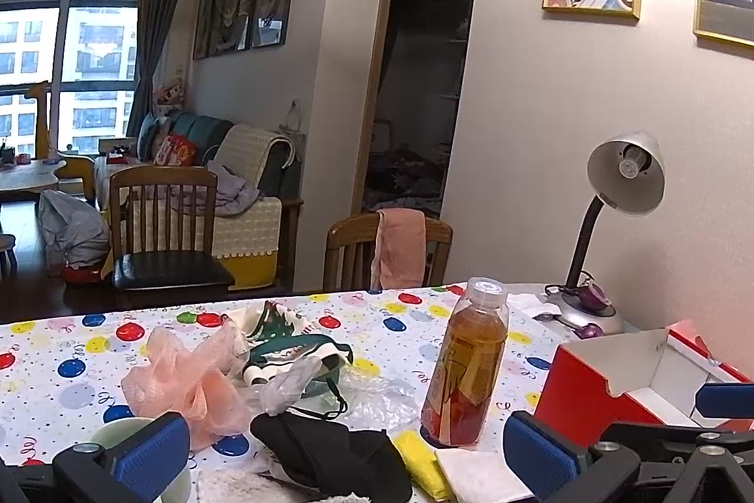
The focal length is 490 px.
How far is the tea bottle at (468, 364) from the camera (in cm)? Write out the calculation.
Actual size ≈ 6.3 cm
Edges: (438, 355), (498, 373)
Size in pixels = sqrt((498 - 438)^2 + (373 - 355)^2) = 63 px
Depth = focal length * actual size / size in pixels = 490 * 6.3 / 63 = 49.0 cm
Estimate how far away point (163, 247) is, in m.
1.85
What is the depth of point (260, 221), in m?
2.06
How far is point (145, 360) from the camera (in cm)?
57.2
